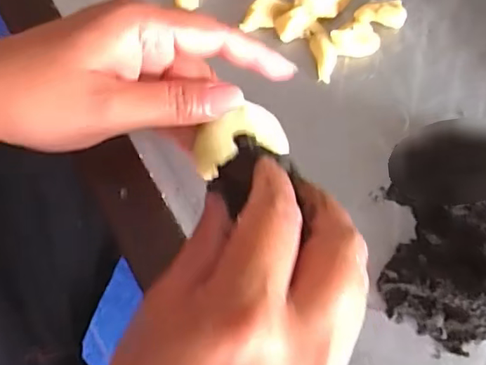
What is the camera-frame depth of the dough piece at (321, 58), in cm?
35.1
